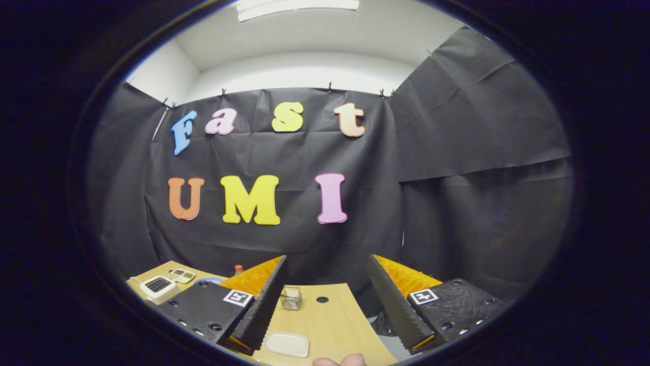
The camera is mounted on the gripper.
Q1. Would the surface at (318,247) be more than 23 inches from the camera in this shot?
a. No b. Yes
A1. b

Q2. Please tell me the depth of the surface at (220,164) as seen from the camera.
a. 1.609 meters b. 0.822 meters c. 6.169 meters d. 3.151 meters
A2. b

